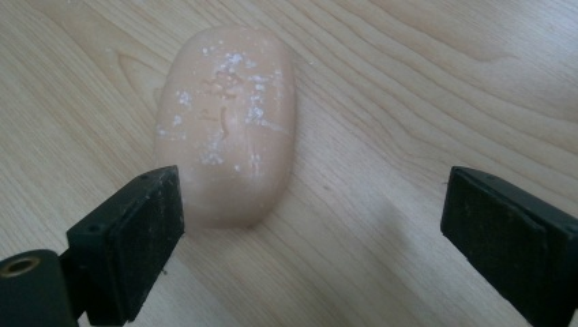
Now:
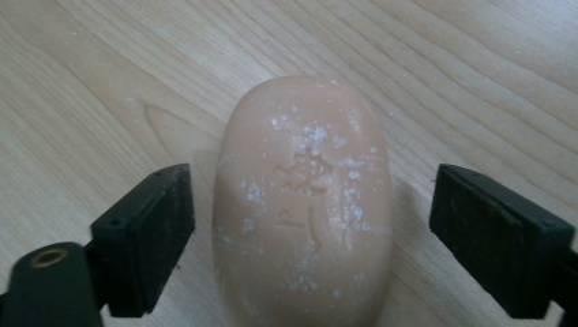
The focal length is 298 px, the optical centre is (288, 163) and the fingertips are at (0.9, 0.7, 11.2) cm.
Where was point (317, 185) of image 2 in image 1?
[230, 93]
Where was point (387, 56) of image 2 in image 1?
[313, 21]
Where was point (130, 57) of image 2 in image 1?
[111, 20]
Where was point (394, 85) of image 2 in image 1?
[316, 42]
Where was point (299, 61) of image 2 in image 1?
[242, 24]
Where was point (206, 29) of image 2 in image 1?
[173, 0]
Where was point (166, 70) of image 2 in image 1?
[139, 29]
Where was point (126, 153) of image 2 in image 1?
[100, 89]
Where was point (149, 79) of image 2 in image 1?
[124, 35]
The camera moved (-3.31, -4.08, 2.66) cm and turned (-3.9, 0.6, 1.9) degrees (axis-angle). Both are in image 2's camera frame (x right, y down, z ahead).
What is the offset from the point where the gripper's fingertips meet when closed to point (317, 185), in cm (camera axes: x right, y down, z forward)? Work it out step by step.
Match in image 1: (230, 93)
Lens distortion: small
Corrected for the turn = (230, 93) rotated by (3.9, -0.6, -1.9) degrees = (223, 73)
Disparity in y = 73 - 185 = -112 px
Pixels from centre = 73 - 163 = -90 px
Depth = (focal length × move down - pixels from centre × move ahead) / disparity = (298 × (-4.08) - (-90) × 2.66) / (-112) = (-1215.84 - (-239.4)) / (-112) = -976.44 / (-112) = 8.7 cm
Right of the camera = (x - centre x) × depth / focal length = (317 - 288) × 8.7 / 298 = 0.8 cm
Down from the camera = (y - centre y) × depth / focal length = (185 - 163) × 8.7 / 298 = 0.6 cm
Offset = (right, down, depth) - fingertips = (0.8, 0.6, 8.7) - (0.9, 0.7, 11.2) = (-0.1, -0.1, -2.5) cm
If I closed now, would that point be between the fingertips? yes
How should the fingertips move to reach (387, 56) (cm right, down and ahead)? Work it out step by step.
Match in image 1: (313, 21)
Lens distortion: small
Corrected for the turn = (313, 21) rotated by (3.9, -0.6, -1.9) degrees = (305, -5)
Disparity in x = 305 - 387 = -82 px
Pixels from centre = 305 - 288 = 17 px
Depth = (focal length × move right - pixels from centre × move ahead) / disparity = (298 × (-3.31) - 17 × 2.66) / (-82) = (-986.38 - 45.22) / (-82) = -1031.6 / (-82) = 12.6 cm
Right of the camera = (x - centre x) × depth / focal length = (387 - 288) × 12.6 / 298 = 4.2 cm
Down from the camera = (y - centre y) × depth / focal length = (56 - 163) × 12.6 / 298 = -4.5 cm
Offset = (right, down, depth) - fingertips = (4.2, -4.5, 12.6) - (0.9, 0.7, 11.2) = (3.3, -5.2, 1.4) cm
If I closed now, would that point be between the fingertips? no
